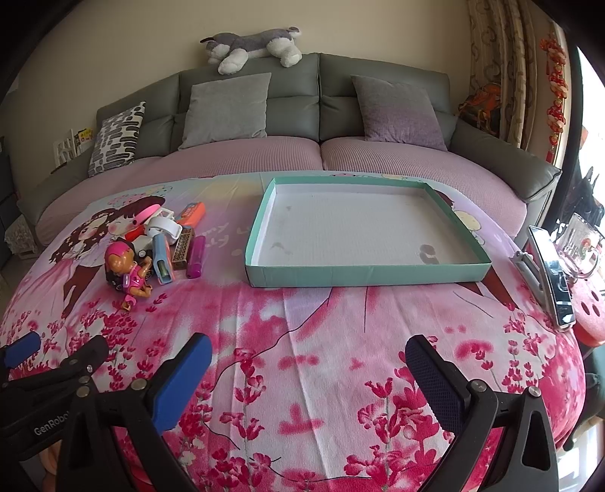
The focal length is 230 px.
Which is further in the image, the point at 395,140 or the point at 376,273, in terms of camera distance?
the point at 395,140

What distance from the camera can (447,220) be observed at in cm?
32.0

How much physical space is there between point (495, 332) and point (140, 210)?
0.620 meters

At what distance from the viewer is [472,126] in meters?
0.894

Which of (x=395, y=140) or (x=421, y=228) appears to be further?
(x=395, y=140)

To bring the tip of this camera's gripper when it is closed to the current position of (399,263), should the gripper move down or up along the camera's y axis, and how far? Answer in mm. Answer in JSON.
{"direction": "up", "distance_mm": 41}

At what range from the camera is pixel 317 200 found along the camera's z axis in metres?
0.381

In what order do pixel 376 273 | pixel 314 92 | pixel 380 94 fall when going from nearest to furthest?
pixel 376 273 < pixel 380 94 < pixel 314 92

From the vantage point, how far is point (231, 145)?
2.490ft

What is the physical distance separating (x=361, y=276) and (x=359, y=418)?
0.137 m

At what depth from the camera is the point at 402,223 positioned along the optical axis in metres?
0.327

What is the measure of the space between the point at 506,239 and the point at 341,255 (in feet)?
1.056

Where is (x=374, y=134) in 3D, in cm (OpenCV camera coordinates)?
(27.6, -54.2, 81.1)

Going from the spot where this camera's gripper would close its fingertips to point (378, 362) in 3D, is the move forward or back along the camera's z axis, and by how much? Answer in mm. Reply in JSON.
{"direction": "forward", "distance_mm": 44}

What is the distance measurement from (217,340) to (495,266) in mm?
362

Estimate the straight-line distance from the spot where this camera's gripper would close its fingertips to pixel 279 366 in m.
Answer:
0.065

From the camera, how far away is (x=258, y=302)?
0.742 feet

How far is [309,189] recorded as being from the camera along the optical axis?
15.73 inches

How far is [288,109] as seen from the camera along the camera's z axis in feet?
2.981

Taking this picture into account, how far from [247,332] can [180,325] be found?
0.070 m

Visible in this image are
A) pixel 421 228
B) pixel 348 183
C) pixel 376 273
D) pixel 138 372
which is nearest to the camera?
pixel 138 372

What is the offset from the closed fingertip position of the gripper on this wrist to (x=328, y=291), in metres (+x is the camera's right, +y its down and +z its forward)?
(0.021, -0.011, 0.108)

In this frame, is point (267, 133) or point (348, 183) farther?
point (267, 133)

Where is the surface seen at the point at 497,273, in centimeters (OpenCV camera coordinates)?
(26.4, 0.9, 24.2)

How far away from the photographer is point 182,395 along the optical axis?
7.3cm

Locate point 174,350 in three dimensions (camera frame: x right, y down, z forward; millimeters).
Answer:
(-119, 75, 175)

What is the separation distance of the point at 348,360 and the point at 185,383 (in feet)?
0.434
